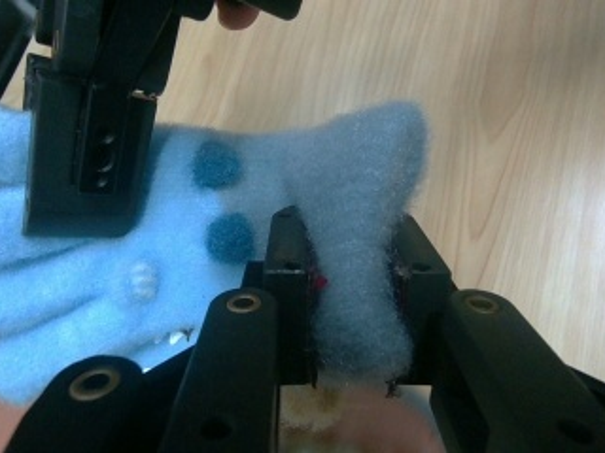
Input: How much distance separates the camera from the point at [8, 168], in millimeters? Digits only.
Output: 101
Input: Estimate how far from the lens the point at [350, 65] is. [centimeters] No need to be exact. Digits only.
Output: 28
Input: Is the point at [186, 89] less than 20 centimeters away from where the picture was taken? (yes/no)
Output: no
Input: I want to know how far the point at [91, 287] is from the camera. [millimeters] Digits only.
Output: 112
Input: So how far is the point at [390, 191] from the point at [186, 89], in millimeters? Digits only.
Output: 288
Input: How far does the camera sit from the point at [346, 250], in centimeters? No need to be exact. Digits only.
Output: 8
